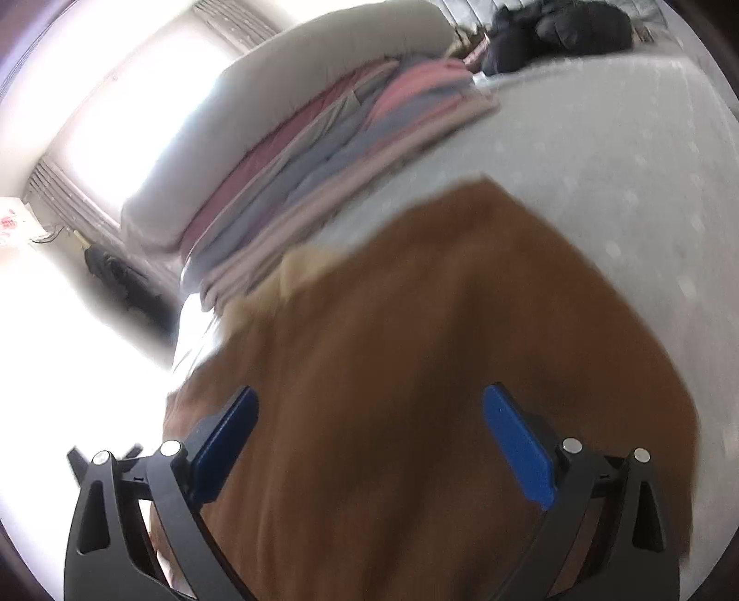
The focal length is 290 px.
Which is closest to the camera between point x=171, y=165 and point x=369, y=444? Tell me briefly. In the comparison between point x=171, y=165 and point x=369, y=444, the closer to the camera is point x=369, y=444.
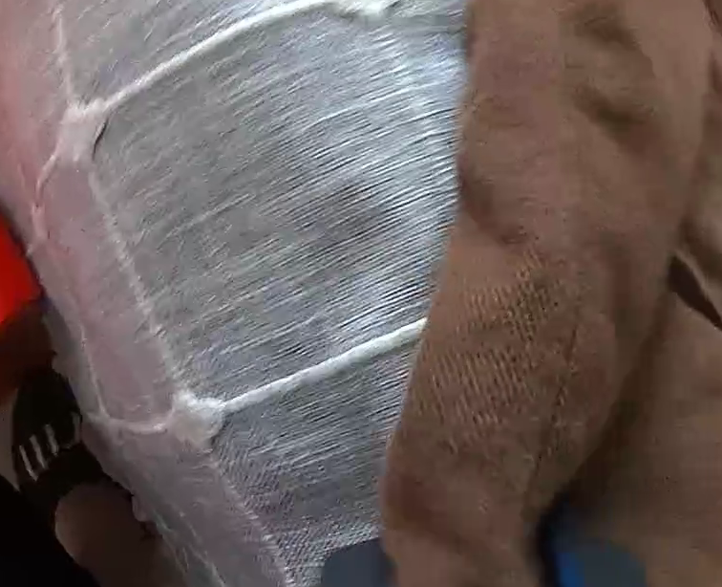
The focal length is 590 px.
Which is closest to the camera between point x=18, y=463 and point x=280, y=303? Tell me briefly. In the comparison between point x=18, y=463 and point x=280, y=303, the closer to the camera is point x=280, y=303.
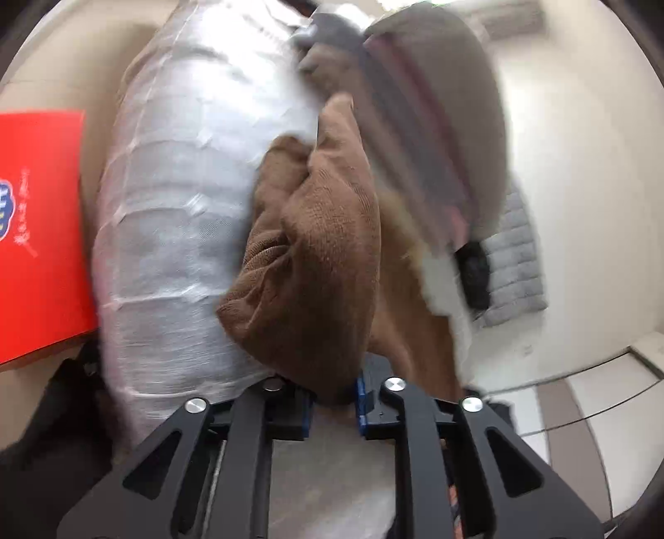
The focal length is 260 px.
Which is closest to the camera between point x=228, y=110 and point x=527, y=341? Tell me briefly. In the comparison between point x=228, y=110 and point x=527, y=341, the closer to the camera is point x=228, y=110.
